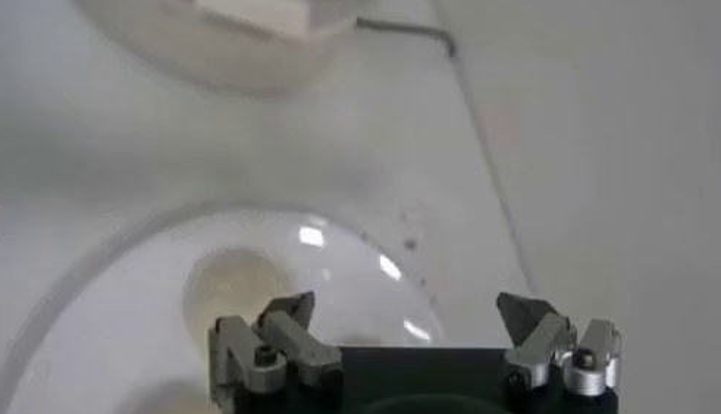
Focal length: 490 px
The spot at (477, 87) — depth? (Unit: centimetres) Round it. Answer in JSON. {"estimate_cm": 62}
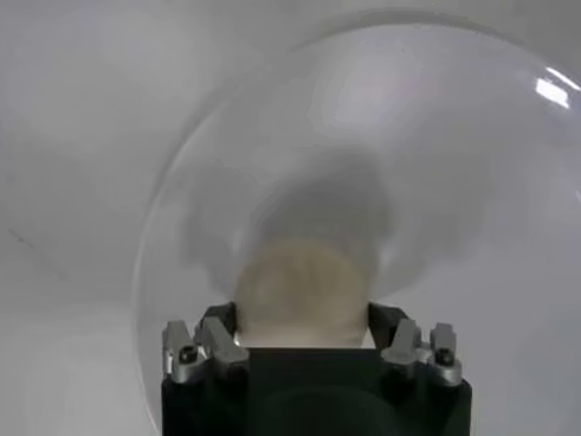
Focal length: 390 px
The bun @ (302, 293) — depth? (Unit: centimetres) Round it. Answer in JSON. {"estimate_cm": 23}
